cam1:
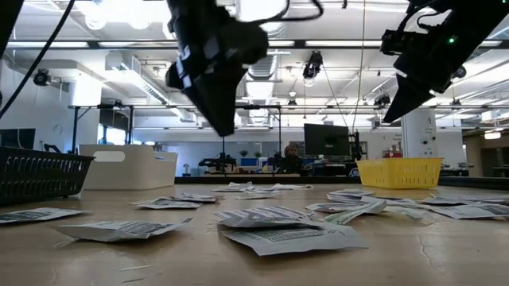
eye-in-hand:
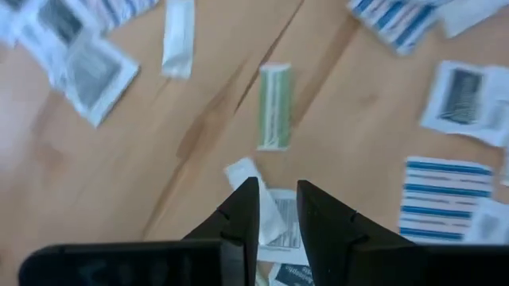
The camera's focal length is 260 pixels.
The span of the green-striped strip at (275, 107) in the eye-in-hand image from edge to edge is 2.2 cm.
